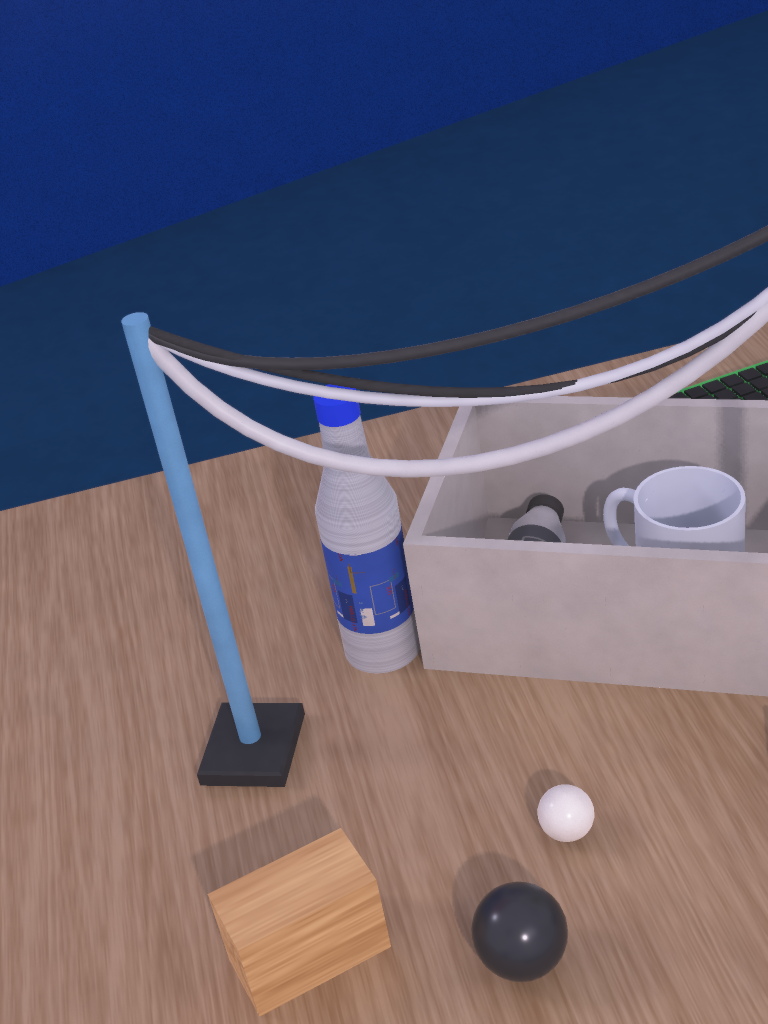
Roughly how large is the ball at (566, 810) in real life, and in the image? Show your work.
Real span ≈ 3.6 cm
Edges: (566, 784), (566, 841)
Span in pixels = 841 − 784 = 57 px
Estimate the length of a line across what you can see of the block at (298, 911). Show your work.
Real span ≈ 7.9 cm
Edges: (273, 861), (331, 977)
Span in pixels = √((331 − 273)² + (977 − 861)²) = 130 px
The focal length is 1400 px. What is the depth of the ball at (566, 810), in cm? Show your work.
Distance = focal length × real span ÷ span in pixels = 1400 × 3.6 ÷ 57 = 88.4 cm
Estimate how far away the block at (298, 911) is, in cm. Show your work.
Distance = focal length × real span ÷ span in pixels = 1400 × 7.9 ÷ 130 = 85.1 cm
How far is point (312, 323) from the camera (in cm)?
323.5
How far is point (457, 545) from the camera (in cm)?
98.3
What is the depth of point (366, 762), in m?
0.992
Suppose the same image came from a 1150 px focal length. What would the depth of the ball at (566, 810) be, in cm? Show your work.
Distance = focal length × real span ÷ span in pixels = 1150 × 3.6 ÷ 57 = 72.6 cm
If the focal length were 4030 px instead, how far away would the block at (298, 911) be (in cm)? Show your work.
Distance = focal length × real span ÷ span in pixels = 4030 × 7.9 ÷ 130 = 244.9 cm
